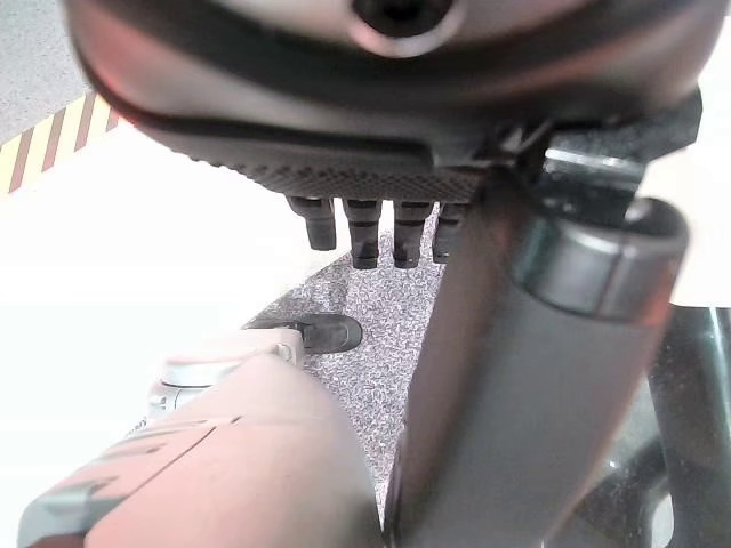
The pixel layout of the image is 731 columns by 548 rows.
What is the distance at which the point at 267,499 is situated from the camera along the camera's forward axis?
0.357 feet

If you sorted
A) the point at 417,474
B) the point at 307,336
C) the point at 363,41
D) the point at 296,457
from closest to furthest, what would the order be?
the point at 363,41 < the point at 417,474 < the point at 296,457 < the point at 307,336

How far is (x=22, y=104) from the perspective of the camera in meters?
0.548

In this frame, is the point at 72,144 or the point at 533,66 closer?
the point at 533,66

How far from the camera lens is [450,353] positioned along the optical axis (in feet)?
0.218

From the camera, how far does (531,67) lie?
1.85 inches

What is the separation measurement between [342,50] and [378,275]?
561 millimetres

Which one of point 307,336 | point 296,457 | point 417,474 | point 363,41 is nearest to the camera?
point 363,41

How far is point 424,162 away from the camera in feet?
0.202

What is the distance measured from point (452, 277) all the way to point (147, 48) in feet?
0.198

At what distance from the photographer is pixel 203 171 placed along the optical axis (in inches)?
22.80

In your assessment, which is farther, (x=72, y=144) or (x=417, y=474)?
(x=72, y=144)

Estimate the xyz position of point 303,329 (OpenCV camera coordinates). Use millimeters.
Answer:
(-122, 65, 545)

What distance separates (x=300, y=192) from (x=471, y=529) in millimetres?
85

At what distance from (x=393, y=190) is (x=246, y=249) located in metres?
0.548

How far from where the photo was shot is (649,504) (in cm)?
30.0

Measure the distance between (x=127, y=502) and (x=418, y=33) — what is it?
0.141 metres

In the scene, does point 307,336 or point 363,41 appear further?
point 307,336

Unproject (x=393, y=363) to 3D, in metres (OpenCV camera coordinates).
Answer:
(0.022, 0.132, 0.605)

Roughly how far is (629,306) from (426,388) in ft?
0.137

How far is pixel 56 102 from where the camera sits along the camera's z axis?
55.7 cm

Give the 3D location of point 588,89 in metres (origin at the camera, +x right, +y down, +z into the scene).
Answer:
(0.029, -0.028, 0.049)

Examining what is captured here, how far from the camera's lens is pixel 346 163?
0.065 meters
